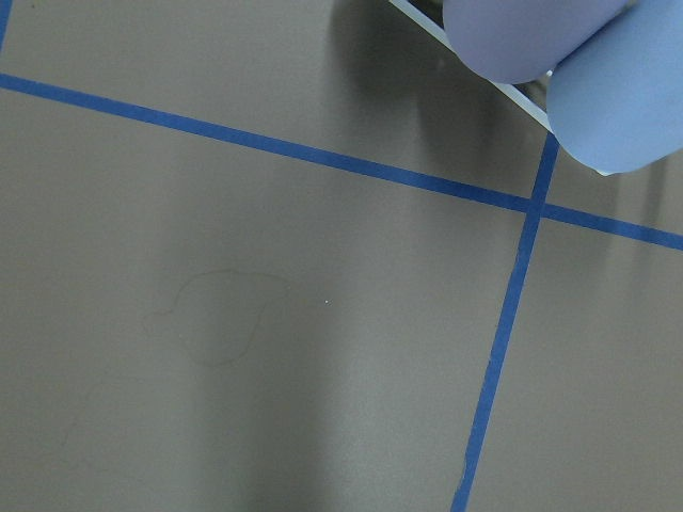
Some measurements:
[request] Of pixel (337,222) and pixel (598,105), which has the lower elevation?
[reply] pixel (337,222)
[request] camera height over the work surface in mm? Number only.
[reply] 343
